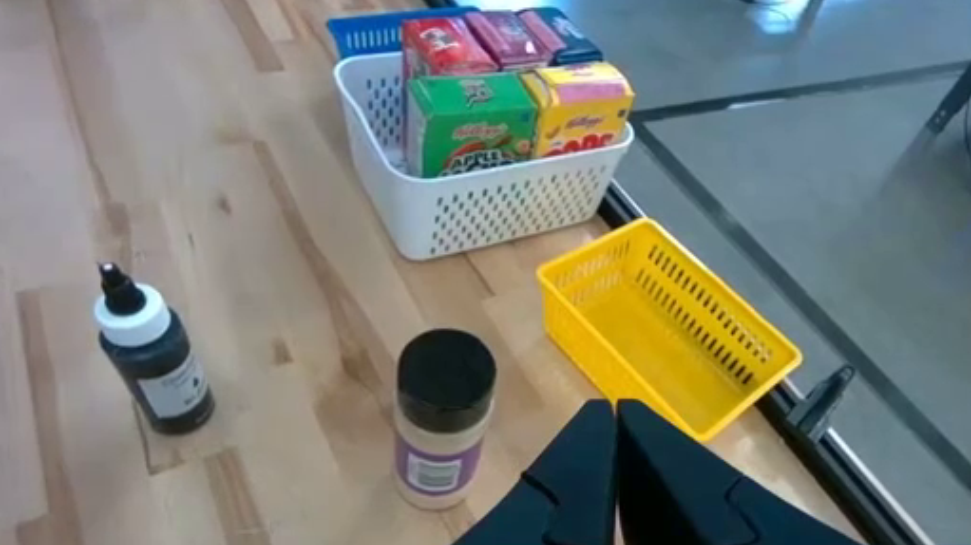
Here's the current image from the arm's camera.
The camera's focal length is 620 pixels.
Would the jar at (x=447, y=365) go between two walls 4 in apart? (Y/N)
Y

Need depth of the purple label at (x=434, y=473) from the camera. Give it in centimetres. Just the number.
31.8

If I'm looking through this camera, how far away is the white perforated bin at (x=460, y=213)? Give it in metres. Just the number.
0.425

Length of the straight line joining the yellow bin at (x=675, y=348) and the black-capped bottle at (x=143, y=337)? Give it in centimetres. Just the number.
32.3

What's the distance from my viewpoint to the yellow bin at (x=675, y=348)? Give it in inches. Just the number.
17.9

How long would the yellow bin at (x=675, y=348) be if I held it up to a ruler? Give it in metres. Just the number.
0.161

